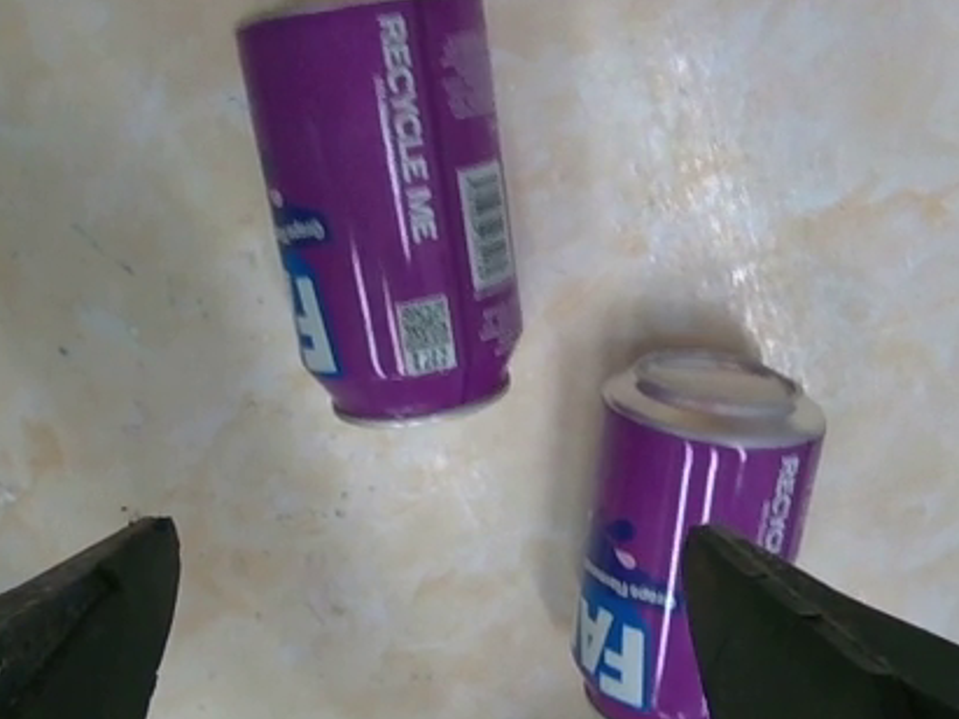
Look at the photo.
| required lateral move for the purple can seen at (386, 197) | Left |
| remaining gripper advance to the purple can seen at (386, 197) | 0.10 meters |
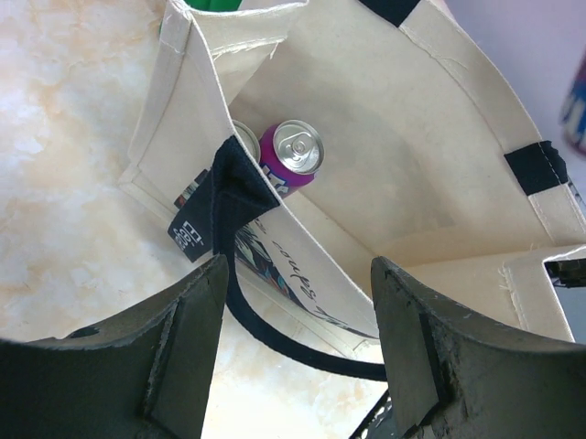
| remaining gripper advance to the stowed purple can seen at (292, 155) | 0.17 meters |
